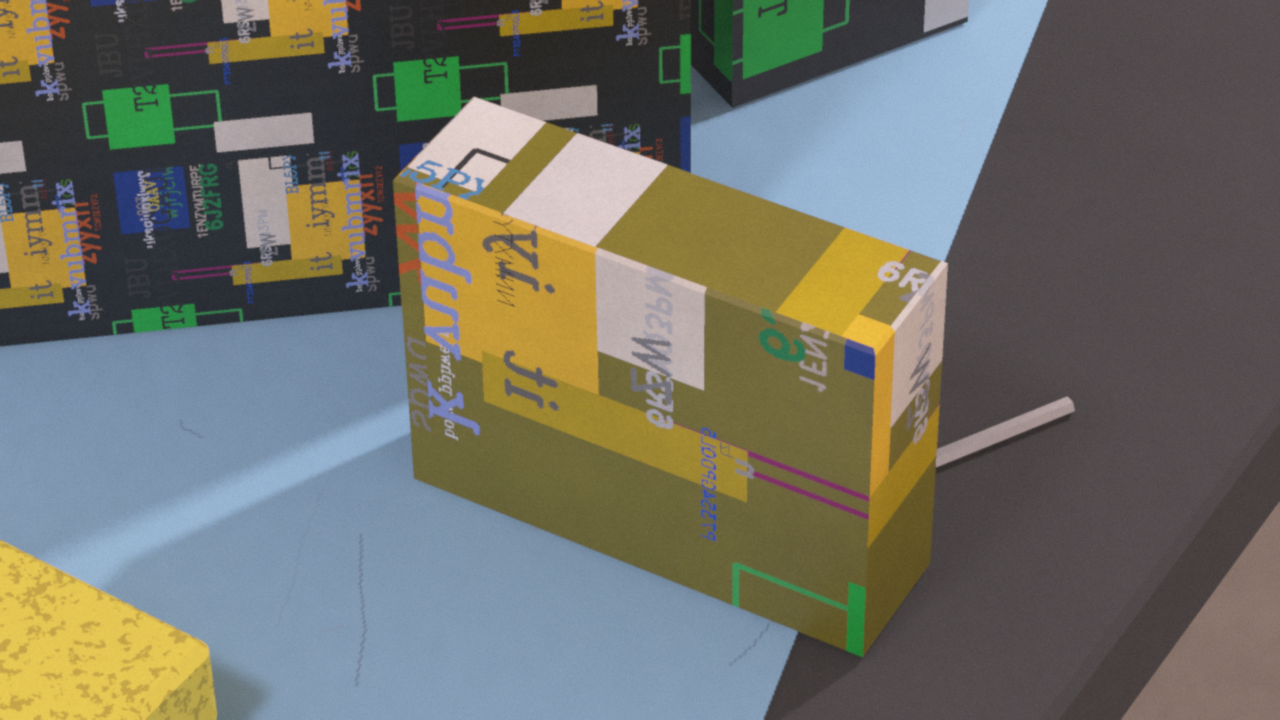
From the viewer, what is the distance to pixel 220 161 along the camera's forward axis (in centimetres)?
69.2

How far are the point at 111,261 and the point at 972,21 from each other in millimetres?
195

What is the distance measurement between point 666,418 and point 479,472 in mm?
49

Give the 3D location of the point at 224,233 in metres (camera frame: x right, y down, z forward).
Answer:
(-0.077, -0.024, 0.703)

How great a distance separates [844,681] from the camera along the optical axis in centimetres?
65.0

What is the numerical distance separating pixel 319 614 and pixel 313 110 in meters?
0.094

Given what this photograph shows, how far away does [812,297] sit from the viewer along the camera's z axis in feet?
2.016

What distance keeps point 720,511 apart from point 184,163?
12.3 cm

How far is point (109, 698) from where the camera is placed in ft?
2.011

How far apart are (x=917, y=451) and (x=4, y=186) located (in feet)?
0.579

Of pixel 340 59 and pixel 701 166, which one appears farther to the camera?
pixel 701 166

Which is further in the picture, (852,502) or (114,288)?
(114,288)

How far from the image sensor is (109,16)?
0.667m

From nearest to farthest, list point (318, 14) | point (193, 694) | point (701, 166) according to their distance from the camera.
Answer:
point (193, 694) → point (318, 14) → point (701, 166)

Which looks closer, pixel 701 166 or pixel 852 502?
pixel 852 502

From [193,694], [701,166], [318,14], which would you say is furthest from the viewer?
[701,166]

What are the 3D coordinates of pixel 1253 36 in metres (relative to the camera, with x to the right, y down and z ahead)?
(0.127, -0.067, 0.784)

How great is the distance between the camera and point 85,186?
0.691 metres

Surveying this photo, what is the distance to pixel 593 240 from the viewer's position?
62.6 cm

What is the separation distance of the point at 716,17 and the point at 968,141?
56 millimetres

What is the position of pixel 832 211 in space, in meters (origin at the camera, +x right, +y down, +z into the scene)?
(0.038, -0.029, 0.742)

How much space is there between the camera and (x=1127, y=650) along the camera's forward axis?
2.187 feet

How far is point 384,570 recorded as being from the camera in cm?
67.0
